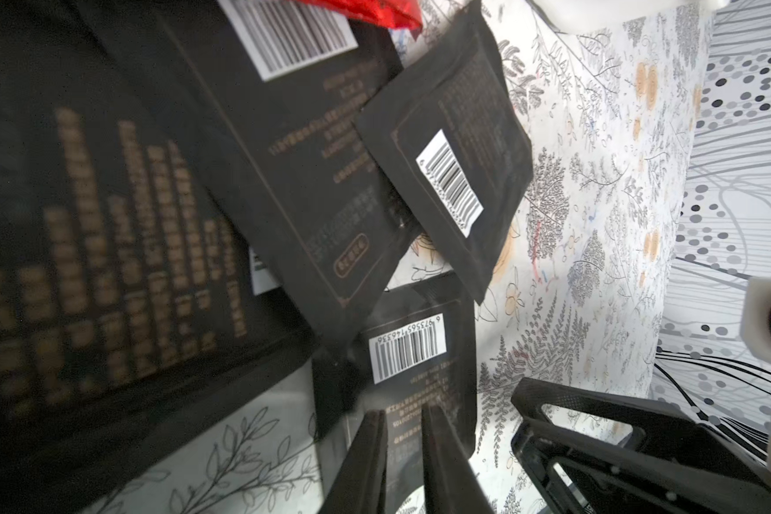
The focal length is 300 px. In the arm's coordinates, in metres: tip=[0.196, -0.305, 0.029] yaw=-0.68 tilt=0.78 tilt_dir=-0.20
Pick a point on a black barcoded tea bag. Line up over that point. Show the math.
Black barcoded tea bag: pixel (411, 352)
Where the gripper would land: (369, 396)
Gap right in the image ≈ 0.021 m
Gap up in the image ≈ 0.009 m
Image right, in the arm's axes = (cos(yaw), sin(yaw)) = (cos(-0.68), sin(-0.68)) = (0.778, -0.629)
Image up, in the arm's axes = (-sin(yaw), cos(yaw)) = (0.629, 0.778)
Move = gap right · image right + gap up · image up = 0.021 · (0.778, -0.629) + 0.009 · (0.629, 0.778) = (0.022, -0.006) m
Target = tip + move = (0.196, -0.305) + (0.022, -0.006) = (0.218, -0.311) m
Distance to move = √(0.022² + (-0.006)²) = 0.023 m
Lined up already (within 0.02 m)? 0.023 ≥ 0.02, so no
